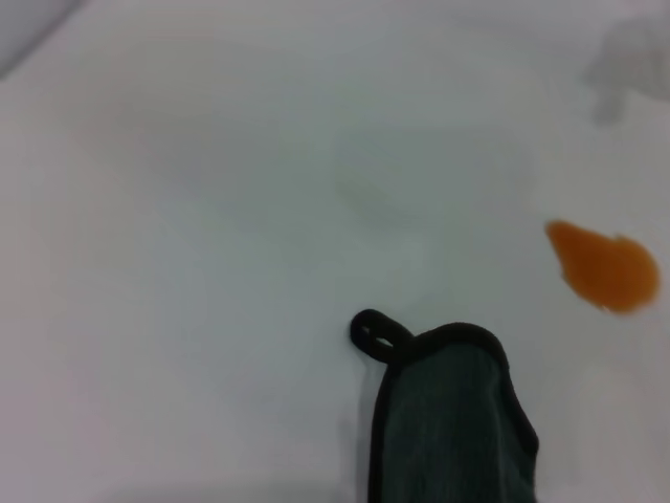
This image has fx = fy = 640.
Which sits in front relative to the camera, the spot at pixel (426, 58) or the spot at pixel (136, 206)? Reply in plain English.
The spot at pixel (426, 58) and the spot at pixel (136, 206) differ in depth, and the closer of them is the spot at pixel (136, 206).

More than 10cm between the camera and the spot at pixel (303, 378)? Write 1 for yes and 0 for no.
1

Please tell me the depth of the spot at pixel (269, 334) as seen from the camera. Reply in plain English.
Along the camera's viewing axis, the spot at pixel (269, 334) is 27.7cm out.

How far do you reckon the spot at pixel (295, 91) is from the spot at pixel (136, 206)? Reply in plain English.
The vector from the spot at pixel (295, 91) to the spot at pixel (136, 206) has a length of 10.8cm.

